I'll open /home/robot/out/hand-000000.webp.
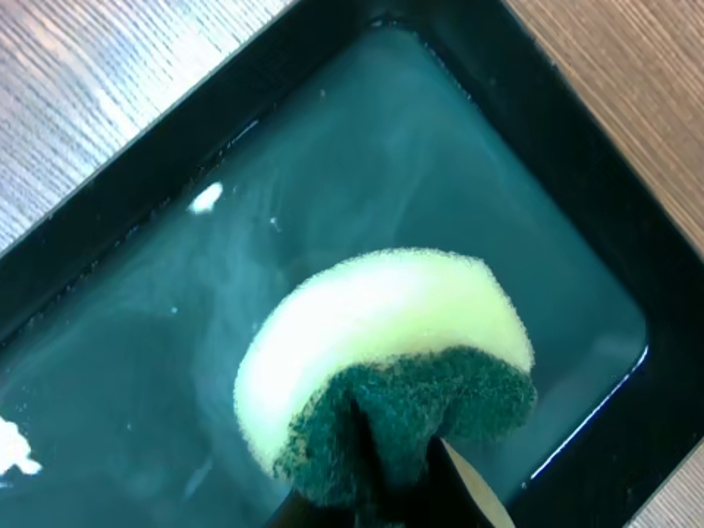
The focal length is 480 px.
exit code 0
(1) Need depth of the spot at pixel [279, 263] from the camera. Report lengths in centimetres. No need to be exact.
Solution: 17
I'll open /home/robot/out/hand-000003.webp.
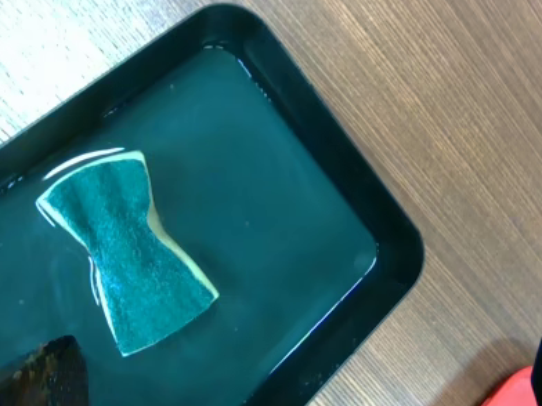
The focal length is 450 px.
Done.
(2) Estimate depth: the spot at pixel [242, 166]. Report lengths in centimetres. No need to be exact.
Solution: 26
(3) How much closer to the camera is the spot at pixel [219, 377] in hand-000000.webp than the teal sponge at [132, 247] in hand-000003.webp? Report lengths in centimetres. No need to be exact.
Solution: 5
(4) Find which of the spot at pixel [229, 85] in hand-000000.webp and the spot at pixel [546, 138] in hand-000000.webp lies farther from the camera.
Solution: spot at pixel [546, 138] in hand-000000.webp
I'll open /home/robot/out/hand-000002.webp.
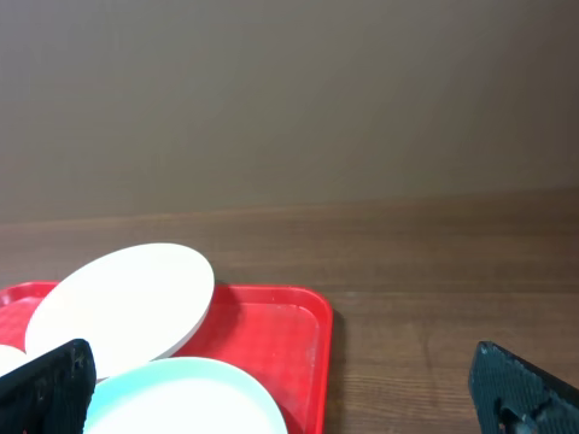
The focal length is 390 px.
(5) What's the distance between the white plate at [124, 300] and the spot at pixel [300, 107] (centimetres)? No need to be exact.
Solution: 34
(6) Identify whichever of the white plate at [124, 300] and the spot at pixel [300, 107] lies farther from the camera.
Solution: spot at pixel [300, 107]
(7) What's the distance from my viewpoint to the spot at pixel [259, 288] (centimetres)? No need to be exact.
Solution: 41
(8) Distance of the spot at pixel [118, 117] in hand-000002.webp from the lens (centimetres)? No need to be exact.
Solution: 59
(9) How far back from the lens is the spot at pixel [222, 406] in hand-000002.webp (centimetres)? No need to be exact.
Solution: 29
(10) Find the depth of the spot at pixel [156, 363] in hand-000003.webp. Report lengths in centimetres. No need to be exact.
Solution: 25
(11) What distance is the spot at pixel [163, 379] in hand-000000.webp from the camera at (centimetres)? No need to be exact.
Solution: 17
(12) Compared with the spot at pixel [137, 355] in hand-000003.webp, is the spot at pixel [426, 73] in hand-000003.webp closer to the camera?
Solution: No
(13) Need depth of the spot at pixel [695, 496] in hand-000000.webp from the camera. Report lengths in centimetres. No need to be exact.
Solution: 20
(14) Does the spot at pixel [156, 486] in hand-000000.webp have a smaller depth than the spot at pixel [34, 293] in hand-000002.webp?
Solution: Yes
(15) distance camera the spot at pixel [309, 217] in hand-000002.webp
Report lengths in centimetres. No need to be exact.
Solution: 58
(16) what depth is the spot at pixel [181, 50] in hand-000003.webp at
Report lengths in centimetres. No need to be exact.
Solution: 24
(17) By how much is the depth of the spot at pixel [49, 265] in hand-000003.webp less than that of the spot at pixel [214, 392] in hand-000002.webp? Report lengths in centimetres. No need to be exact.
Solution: 7
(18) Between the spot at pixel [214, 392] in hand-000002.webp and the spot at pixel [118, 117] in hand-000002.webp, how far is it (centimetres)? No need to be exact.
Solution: 45
